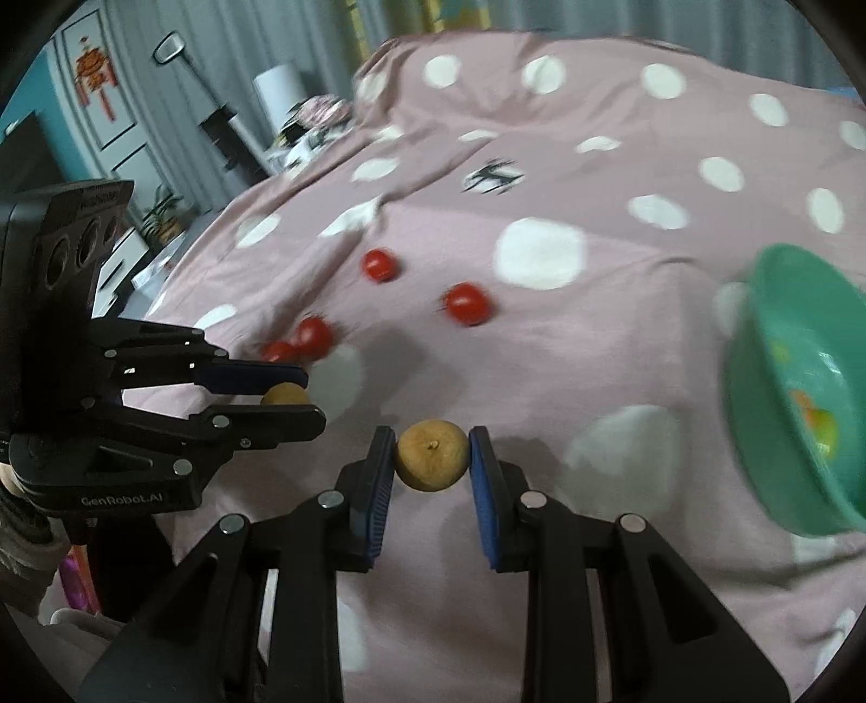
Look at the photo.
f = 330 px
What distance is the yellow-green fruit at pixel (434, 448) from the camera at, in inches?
around 4.0 inches
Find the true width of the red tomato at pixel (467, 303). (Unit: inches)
around 1.1 inches
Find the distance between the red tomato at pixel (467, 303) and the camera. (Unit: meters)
around 0.215 meters
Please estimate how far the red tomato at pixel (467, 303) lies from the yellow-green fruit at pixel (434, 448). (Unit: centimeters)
around 13.0 centimeters
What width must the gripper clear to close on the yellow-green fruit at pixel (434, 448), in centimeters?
around 2.3 centimeters
